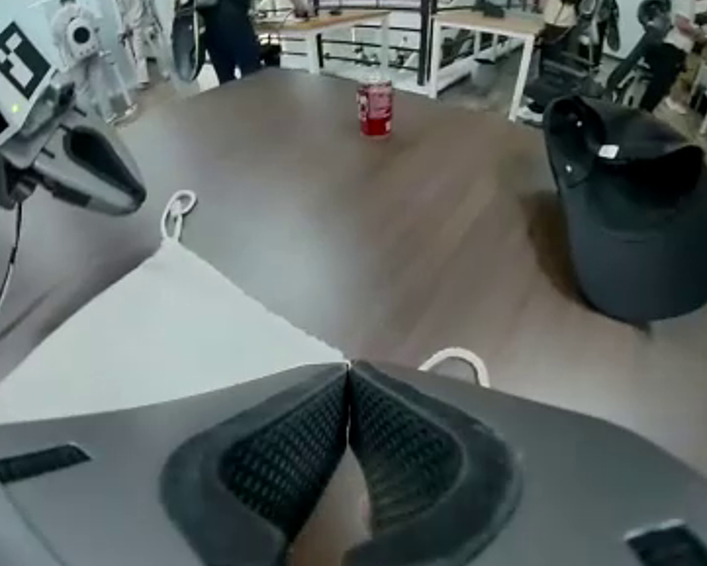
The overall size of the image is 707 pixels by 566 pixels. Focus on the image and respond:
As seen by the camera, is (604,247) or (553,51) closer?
(604,247)

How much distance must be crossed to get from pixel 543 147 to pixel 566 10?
2228 millimetres

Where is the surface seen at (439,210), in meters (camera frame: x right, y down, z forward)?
(0.094, -0.077, 0.307)

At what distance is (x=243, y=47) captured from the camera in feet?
4.767

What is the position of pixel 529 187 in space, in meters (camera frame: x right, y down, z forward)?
(0.223, -0.112, 0.324)

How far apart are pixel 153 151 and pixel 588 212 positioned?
66.6 cm

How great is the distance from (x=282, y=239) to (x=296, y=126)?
27.3 cm

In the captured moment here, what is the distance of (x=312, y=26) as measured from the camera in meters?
1.375

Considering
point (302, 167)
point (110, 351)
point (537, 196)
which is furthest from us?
point (302, 167)

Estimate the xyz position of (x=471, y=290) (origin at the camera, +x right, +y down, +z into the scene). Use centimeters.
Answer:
(10.0, 0.9, 24.6)

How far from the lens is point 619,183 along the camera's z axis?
0.885 feet

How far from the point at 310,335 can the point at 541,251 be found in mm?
232

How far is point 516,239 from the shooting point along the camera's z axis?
0.276m

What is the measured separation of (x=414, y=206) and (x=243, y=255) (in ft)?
0.615

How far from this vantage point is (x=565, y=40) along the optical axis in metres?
1.396

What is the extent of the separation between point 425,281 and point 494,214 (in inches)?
4.89

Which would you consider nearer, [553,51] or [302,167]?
[302,167]

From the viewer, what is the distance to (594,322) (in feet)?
0.713

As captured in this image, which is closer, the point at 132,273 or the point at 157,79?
the point at 132,273

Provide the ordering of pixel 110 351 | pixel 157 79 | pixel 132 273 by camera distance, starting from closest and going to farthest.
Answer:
pixel 110 351 → pixel 132 273 → pixel 157 79

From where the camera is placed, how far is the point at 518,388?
7.74 inches

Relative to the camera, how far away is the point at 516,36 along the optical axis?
137.3 centimetres

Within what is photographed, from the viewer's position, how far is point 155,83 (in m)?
3.414
